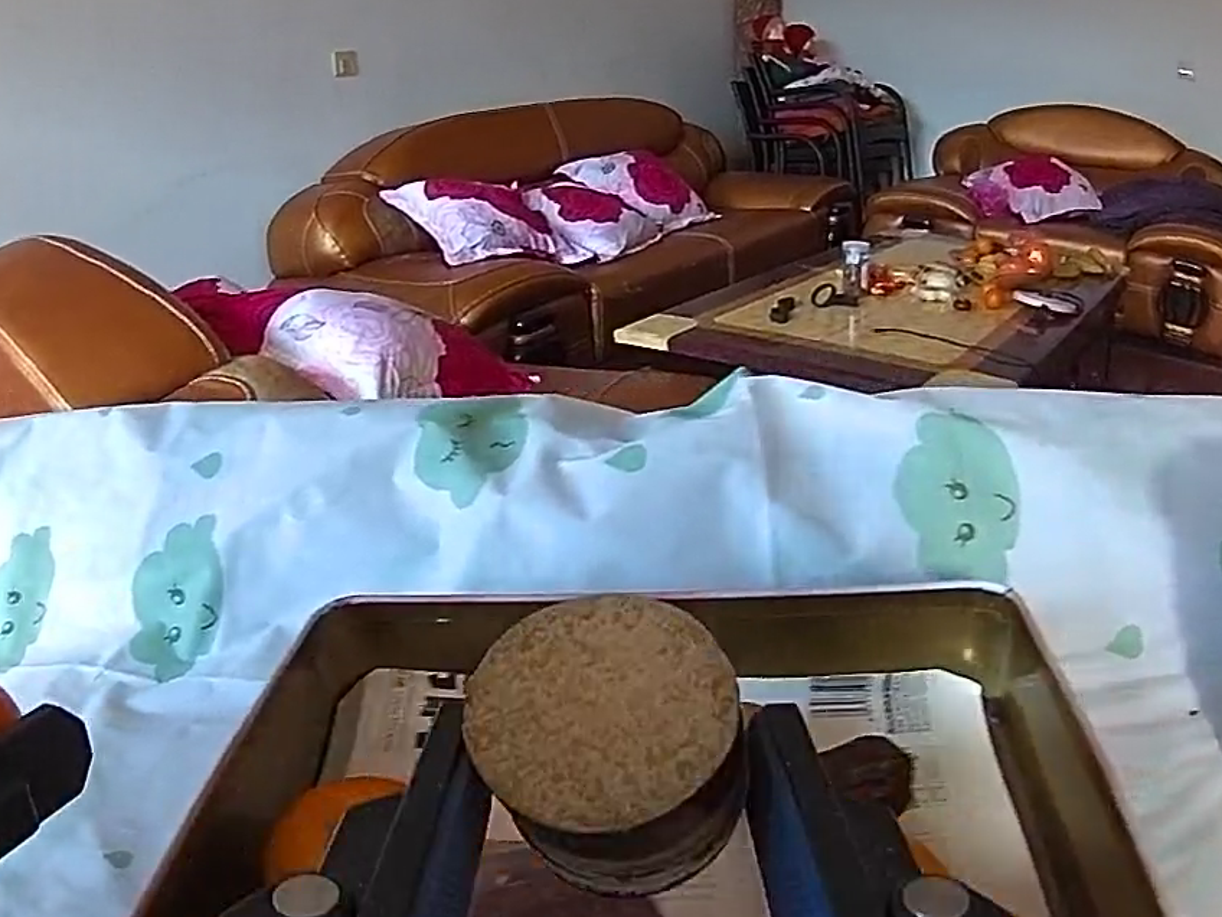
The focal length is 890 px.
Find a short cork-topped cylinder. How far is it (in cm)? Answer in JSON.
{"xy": [604, 720], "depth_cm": 10.5}
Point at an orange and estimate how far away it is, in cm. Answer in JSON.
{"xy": [300, 838], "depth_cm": 17.9}
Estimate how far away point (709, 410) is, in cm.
32.0
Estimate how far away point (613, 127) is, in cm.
329.0
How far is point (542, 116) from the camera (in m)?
3.069
